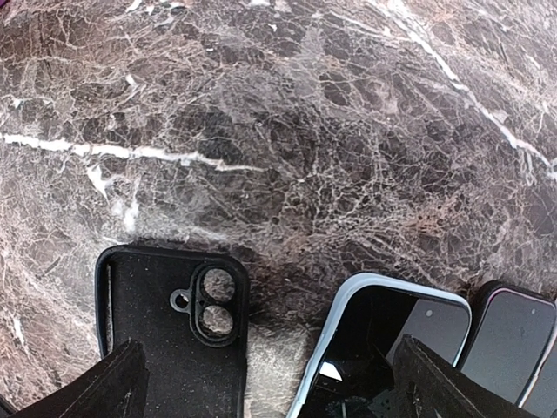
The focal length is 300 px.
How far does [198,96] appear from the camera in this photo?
0.451 ft

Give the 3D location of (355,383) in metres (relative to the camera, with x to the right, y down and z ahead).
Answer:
(0.040, 0.082, 0.121)

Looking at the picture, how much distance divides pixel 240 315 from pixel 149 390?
71mm

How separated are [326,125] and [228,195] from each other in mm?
57

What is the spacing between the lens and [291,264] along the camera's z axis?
0.443 feet

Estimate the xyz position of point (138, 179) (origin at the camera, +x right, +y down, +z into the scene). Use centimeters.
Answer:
(-6.5, -1.5, 13.7)

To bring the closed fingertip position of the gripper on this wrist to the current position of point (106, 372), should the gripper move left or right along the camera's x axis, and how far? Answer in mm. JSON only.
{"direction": "left", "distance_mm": 49}

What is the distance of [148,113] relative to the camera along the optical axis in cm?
13.8

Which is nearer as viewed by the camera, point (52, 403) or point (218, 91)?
point (52, 403)

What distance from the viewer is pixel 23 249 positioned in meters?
0.138

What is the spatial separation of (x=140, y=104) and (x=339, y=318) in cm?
14.1

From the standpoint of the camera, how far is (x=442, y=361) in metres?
0.071

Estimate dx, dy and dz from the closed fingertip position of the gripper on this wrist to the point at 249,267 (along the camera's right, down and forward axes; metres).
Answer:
(-0.010, -0.025, 0.042)

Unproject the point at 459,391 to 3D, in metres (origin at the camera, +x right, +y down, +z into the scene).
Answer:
(0.049, 0.047, 0.056)

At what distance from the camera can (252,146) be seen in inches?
5.37

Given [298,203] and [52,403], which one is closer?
[52,403]

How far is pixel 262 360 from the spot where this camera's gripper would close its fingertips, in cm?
4.7

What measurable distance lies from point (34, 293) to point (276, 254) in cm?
15.0

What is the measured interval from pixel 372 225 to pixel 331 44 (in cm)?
9.4

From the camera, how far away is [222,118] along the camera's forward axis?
0.137 meters

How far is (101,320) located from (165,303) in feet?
0.139

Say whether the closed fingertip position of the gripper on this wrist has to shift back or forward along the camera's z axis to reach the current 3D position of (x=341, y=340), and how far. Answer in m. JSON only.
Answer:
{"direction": "forward", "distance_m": 0.027}

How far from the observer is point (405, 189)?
135mm

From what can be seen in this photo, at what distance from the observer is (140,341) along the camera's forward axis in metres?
0.133

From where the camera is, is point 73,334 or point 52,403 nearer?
point 52,403
